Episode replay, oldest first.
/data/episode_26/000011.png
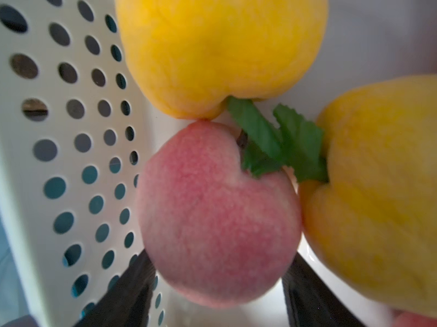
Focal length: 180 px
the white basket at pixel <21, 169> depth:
6.5 centimeters.
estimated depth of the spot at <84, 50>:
8.4 centimeters.
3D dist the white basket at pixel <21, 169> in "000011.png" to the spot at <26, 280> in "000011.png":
4.0 centimeters.
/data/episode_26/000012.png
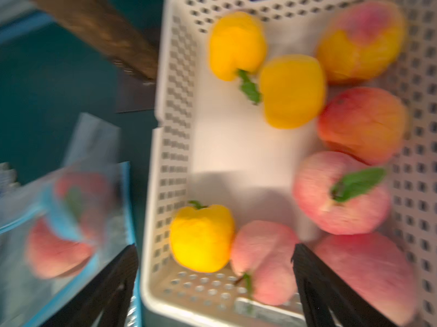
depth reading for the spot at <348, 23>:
18.2 centimeters.
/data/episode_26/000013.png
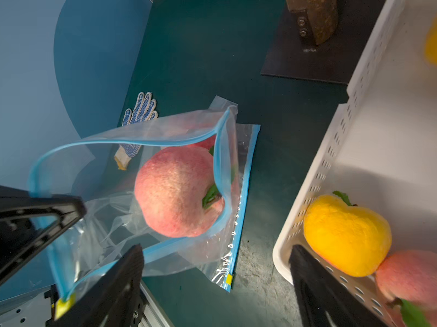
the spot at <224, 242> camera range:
33.1 centimeters.
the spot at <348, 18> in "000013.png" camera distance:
25.6 centimeters.
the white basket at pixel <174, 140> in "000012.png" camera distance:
23.0 centimeters.
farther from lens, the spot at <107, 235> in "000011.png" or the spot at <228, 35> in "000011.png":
The spot at <107, 235> in "000011.png".
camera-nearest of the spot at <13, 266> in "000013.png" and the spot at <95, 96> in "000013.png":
The spot at <13, 266> in "000013.png".
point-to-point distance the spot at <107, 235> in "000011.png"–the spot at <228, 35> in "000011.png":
10.7 centimeters.
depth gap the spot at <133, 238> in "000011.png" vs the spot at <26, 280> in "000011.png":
4.9 centimeters.
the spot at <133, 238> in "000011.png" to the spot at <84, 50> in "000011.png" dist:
10.2 centimeters.
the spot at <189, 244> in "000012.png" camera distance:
20.5 centimeters.
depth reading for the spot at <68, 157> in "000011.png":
8.0 centimeters.
